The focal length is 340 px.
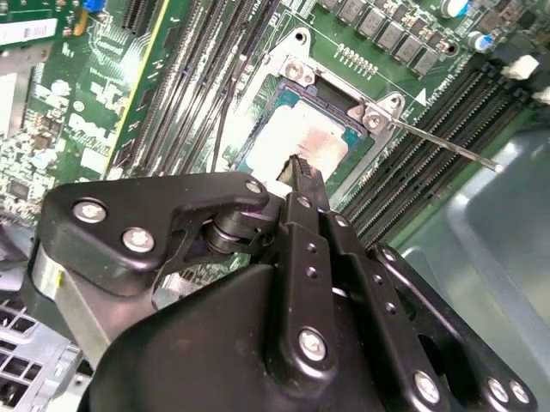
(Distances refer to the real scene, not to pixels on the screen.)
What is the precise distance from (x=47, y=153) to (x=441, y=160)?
220 millimetres

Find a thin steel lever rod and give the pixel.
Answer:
(443,144)

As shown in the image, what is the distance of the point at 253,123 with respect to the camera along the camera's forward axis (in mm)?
178

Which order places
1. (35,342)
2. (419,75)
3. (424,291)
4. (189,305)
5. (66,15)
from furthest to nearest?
(35,342), (419,75), (66,15), (424,291), (189,305)

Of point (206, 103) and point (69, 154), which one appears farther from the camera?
point (69, 154)

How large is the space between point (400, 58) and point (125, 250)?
145 millimetres

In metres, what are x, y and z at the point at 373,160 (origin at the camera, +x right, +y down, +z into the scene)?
(0.054, -0.023, 0.186)

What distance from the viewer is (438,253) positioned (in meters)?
0.186

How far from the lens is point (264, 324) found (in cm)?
7.2

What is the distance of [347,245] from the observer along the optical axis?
11.5 cm

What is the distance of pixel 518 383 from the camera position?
0.089 metres

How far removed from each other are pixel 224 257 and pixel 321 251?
0.036 meters

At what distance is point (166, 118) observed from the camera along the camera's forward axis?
0.579ft

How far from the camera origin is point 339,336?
7.9 centimetres

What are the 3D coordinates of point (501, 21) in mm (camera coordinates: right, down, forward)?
(100, -80, 148)

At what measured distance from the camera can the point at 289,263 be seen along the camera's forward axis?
84mm

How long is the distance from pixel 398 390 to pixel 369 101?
13.6cm

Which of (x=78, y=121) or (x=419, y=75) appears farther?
(x=78, y=121)
